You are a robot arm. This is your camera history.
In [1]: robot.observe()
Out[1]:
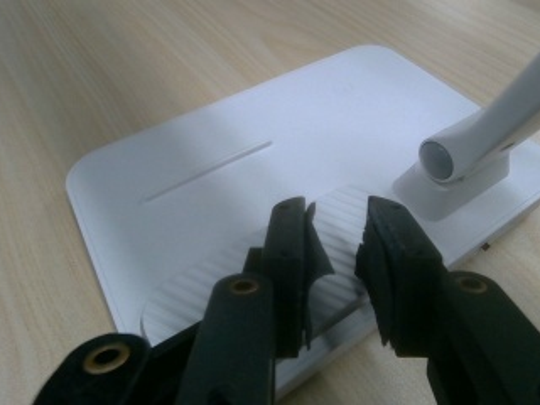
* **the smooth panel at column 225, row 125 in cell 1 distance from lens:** 16.6 cm
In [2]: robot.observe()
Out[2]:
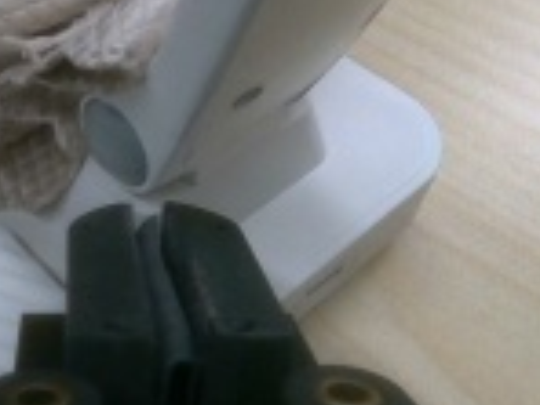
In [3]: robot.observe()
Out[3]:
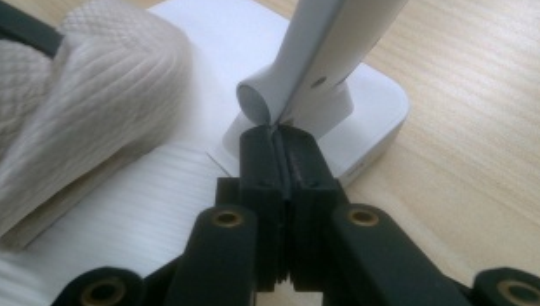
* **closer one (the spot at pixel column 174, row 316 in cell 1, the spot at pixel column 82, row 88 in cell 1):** the spot at pixel column 174, row 316 in cell 1
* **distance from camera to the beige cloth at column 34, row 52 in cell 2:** 10.8 cm
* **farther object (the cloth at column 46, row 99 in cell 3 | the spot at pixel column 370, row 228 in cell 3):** the cloth at column 46, row 99 in cell 3
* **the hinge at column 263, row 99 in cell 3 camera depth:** 8.5 cm
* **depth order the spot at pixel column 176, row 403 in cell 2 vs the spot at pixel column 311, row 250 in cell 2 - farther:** the spot at pixel column 311, row 250 in cell 2
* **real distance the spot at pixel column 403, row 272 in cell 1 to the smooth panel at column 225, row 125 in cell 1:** 11.6 cm
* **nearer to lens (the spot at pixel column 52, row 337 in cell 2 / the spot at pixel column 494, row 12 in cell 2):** the spot at pixel column 52, row 337 in cell 2
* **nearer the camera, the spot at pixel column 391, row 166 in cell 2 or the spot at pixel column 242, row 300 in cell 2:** the spot at pixel column 242, row 300 in cell 2
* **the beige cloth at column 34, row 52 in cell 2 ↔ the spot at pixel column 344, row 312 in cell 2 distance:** 6.9 cm
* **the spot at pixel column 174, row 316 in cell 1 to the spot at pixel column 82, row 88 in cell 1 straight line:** 15.6 cm
